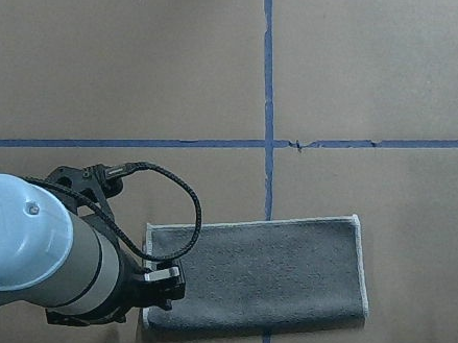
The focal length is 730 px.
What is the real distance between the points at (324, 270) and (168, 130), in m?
0.263
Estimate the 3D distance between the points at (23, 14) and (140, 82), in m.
0.190
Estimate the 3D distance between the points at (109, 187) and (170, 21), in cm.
38.9
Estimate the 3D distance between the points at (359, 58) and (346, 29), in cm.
4.9
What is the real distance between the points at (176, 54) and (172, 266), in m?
0.359
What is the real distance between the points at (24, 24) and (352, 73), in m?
0.431
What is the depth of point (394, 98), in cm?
92.5
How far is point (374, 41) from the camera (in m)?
0.950
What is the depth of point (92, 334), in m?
0.814
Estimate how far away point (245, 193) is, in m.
0.874
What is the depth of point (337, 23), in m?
0.966
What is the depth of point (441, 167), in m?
0.890
